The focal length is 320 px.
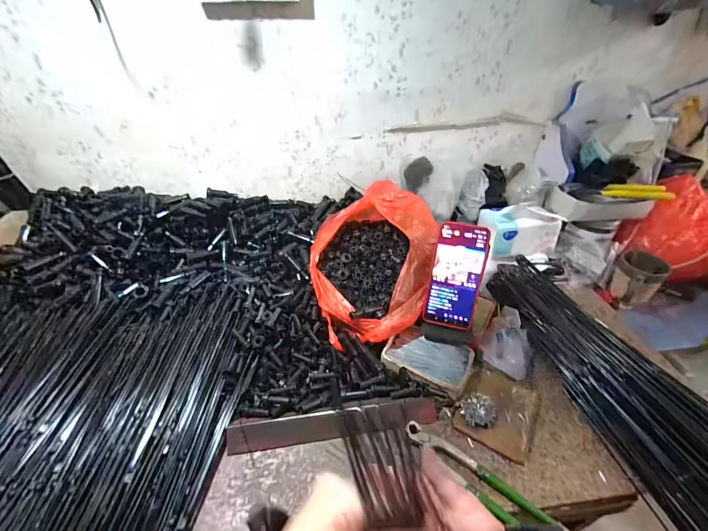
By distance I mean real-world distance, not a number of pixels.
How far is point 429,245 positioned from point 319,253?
0.19 m

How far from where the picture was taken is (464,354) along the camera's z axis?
51.5cm

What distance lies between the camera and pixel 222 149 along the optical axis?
722 mm

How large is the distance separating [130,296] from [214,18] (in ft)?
1.70

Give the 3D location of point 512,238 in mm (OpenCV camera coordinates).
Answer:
(335, -57, 689)

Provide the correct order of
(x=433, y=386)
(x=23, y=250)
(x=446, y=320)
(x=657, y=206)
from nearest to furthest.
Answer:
(x=433, y=386), (x=446, y=320), (x=23, y=250), (x=657, y=206)

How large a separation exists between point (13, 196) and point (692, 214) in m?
1.43

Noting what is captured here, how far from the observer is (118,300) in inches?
23.29

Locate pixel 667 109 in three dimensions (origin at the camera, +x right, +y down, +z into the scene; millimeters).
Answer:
(737, -368, 763)

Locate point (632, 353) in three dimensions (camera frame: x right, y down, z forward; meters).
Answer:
(0.420, 0.133, 0.489)

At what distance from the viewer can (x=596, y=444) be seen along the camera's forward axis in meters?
0.44

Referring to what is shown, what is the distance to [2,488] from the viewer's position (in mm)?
384

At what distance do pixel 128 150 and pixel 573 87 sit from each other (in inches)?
39.42

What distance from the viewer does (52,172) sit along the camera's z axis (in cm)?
69.5

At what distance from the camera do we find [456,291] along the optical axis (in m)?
0.52

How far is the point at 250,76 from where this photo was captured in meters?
0.64

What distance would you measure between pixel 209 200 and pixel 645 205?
97.8 cm

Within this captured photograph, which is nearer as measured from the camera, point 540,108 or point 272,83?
point 272,83

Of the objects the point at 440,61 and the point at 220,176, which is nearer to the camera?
the point at 440,61

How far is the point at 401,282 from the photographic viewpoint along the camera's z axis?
522 millimetres

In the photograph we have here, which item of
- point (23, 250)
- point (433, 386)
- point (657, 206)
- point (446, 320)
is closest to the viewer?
point (433, 386)

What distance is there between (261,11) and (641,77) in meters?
0.84

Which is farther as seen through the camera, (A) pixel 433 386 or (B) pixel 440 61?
(B) pixel 440 61
